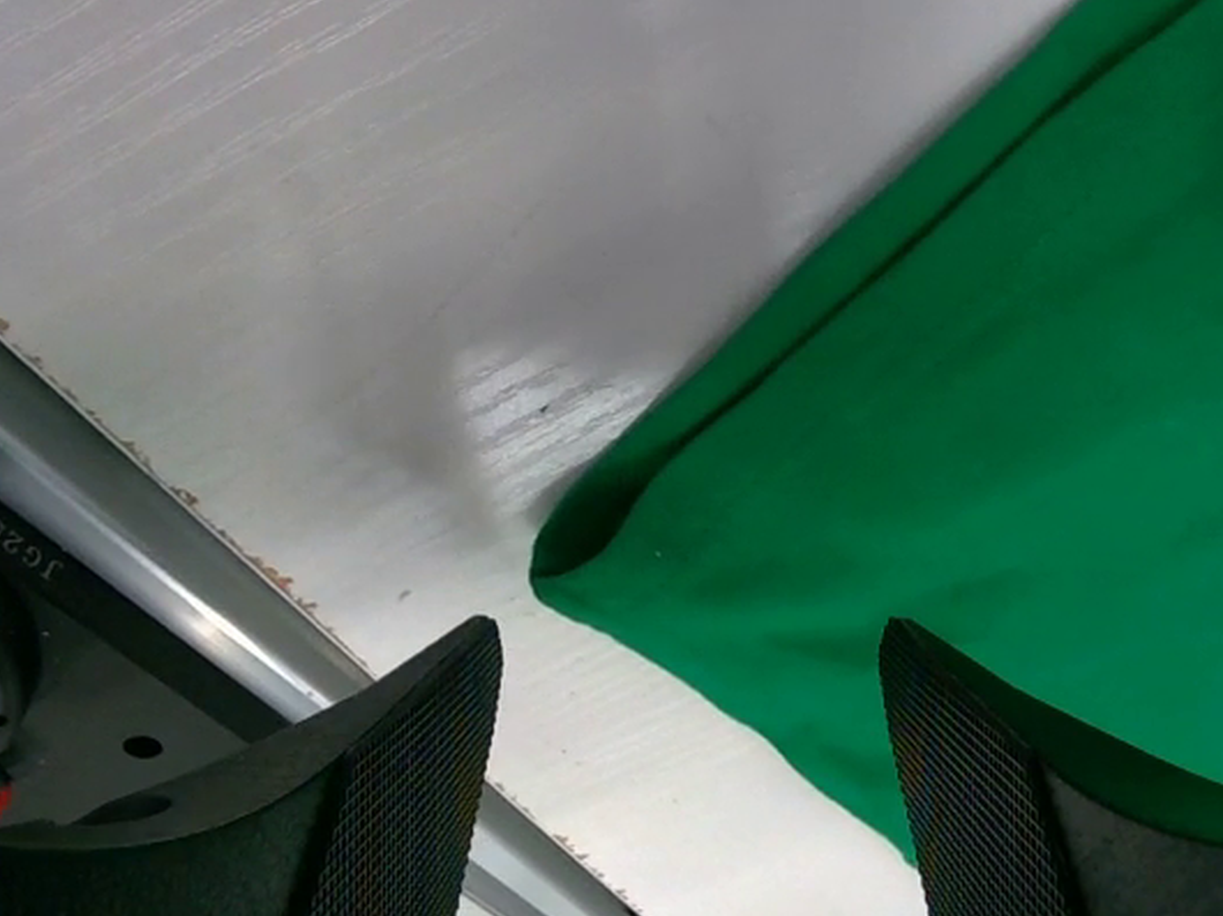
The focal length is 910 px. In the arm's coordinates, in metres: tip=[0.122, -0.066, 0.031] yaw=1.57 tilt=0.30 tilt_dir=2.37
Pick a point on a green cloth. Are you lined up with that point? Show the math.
Green cloth: pixel (1090, 411)
Where the gripper would land: (663, 571)
Gap right in the picture ≈ 0.079 m
Gap up in the picture ≈ 0.023 m
Picture right, in the arm's axes = (cos(yaw), sin(yaw)) = (cos(1.57), sin(1.57)) = (0.001, 1.000)
Picture up, in the arm's axes = (-sin(yaw), cos(yaw)) = (-1.000, 0.001)
Move = gap right * picture right + gap up * picture up = 0.079 * (0.001, 1.000) + 0.023 * (-1.000, 0.001) = (-0.023, 0.079) m
Goal = tip + move = (0.122, -0.066) + (-0.023, 0.079) = (0.099, 0.013) m
Length of the move = sqrt((-0.023)^2 + 0.079^2) = 0.082 m
Lined up (within 0.02 m)? 0.082 >= 0.02, so no
